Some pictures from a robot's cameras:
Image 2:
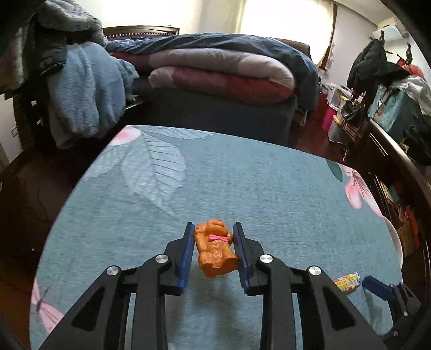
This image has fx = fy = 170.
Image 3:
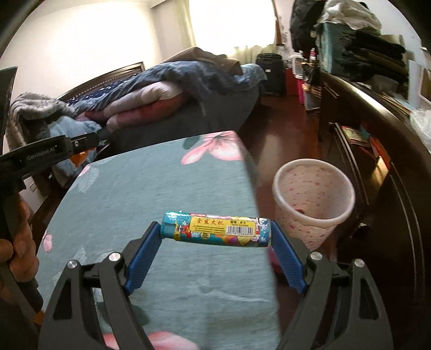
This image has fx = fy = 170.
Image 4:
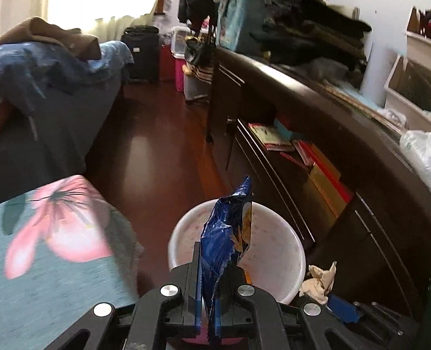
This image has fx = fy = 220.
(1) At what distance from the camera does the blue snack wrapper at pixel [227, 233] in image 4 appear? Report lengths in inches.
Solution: ~3.5 inches.
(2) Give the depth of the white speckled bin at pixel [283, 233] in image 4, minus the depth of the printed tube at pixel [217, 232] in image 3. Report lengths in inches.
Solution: 10.3 inches.
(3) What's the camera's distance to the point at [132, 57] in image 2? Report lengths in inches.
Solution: ~21.5 inches.
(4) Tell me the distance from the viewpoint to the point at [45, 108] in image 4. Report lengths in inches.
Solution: ~16.6 inches.
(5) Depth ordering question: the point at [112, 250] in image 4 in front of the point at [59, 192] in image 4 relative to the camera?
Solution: Yes.
